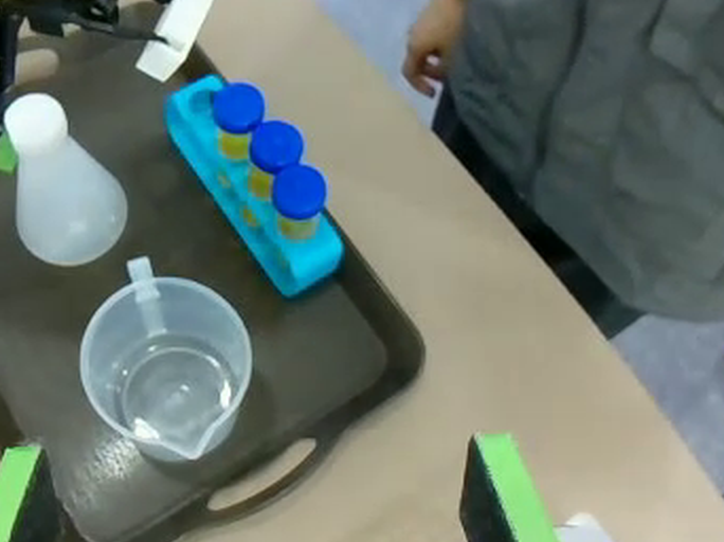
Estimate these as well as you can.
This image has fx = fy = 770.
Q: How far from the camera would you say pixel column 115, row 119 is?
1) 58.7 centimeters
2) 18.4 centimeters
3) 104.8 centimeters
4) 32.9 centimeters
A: 1) 58.7 centimeters
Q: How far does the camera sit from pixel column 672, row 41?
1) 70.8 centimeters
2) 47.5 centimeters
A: 2) 47.5 centimeters
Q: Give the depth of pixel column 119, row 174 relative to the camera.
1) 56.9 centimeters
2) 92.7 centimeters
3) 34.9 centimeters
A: 1) 56.9 centimeters
